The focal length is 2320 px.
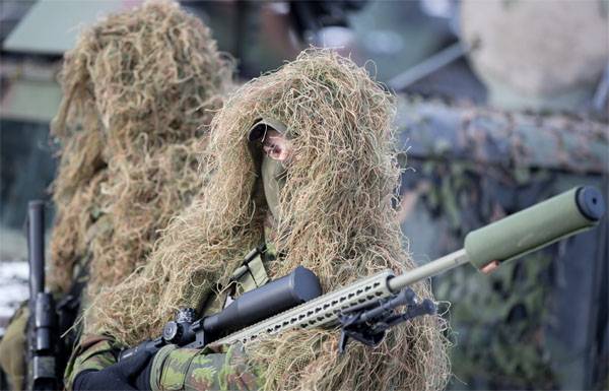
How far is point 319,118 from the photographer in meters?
6.50

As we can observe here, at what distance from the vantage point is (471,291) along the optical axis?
44.0 feet

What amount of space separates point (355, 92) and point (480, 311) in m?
6.96

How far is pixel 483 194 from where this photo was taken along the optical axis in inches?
532

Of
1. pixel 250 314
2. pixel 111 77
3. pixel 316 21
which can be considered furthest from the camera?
pixel 316 21

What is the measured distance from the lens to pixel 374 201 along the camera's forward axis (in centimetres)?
653

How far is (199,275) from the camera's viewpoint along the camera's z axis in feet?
23.0

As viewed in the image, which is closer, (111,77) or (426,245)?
(111,77)

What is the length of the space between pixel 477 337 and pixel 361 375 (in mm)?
7319

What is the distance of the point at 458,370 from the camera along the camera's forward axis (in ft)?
43.7

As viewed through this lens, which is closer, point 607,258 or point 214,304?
point 214,304

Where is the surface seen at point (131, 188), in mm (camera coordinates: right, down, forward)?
(-626, -26, 8398)

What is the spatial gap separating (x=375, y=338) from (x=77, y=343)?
89.4 inches

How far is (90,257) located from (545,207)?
373 cm

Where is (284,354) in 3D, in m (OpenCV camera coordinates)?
(-0.05, 0.42, 6.11)

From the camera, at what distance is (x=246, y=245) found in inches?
277

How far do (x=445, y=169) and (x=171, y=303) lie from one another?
6.53 m

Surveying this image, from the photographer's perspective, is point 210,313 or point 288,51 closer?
point 210,313

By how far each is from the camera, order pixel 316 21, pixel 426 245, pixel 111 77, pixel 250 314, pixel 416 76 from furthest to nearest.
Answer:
1. pixel 416 76
2. pixel 316 21
3. pixel 426 245
4. pixel 111 77
5. pixel 250 314

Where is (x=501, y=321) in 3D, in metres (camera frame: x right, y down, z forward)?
(1.14, 0.73, 13.37)

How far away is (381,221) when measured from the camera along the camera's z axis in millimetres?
6559

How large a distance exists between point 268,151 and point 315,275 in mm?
617

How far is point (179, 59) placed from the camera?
8.66 metres
